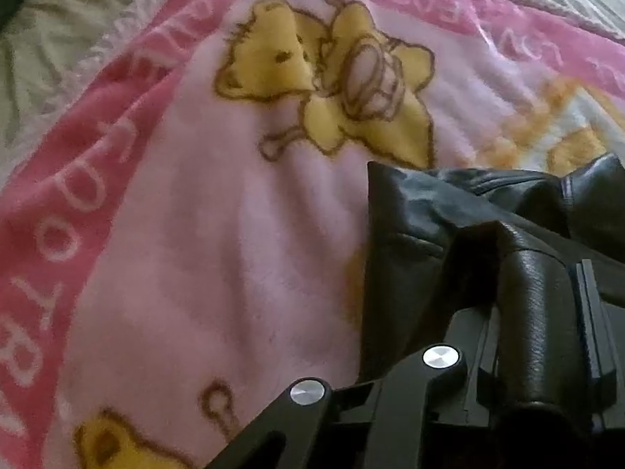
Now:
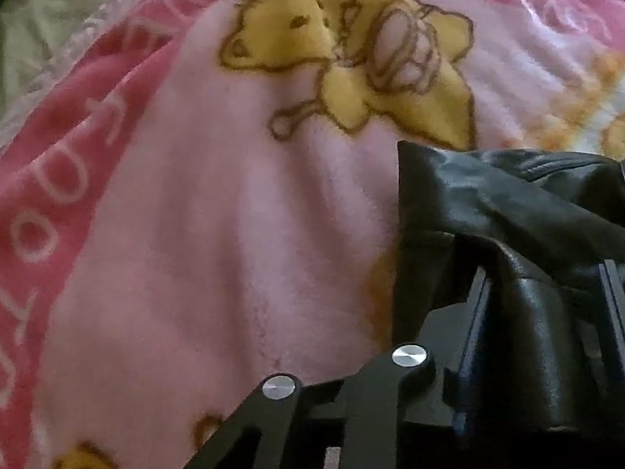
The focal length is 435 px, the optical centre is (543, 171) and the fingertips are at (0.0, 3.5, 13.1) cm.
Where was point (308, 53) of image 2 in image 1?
[291, 86]
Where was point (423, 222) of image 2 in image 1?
[388, 227]
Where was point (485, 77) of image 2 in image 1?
[444, 104]
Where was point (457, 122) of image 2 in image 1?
[418, 145]
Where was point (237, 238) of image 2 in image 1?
[238, 239]
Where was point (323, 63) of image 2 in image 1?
[304, 94]
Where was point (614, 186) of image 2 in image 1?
[553, 198]
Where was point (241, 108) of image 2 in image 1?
[236, 132]
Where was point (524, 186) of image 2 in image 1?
[471, 199]
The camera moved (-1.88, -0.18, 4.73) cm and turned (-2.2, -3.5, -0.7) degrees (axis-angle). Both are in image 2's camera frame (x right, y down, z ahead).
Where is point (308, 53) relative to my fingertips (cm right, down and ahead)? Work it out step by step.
Match in image 1: (291, 86)
Lens distortion: too large to triangulate
Depth by eye ≈ 24.3 cm
Right of the camera ≈ -15.1 cm
Down from the camera ≈ -7.5 cm
From the fingertips = (right, down, depth) − fingertips = (-15.1, -7.5, 24.3) − (0.0, 3.5, 13.1) = (-15.1, -11.0, 11.2) cm
Between the fingers? no
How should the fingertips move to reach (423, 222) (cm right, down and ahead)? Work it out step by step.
Match in image 1: (388, 227)
Lens distortion: too large to triangulate
Depth by eye ≈ 18.7 cm
Right of the camera ≈ -5.3 cm
Down from the camera ≈ 2.3 cm
From the fingertips = (right, down, depth) − fingertips = (-5.3, 2.3, 18.7) − (0.0, 3.5, 13.1) = (-5.3, -1.2, 5.6) cm
Between the fingers? no
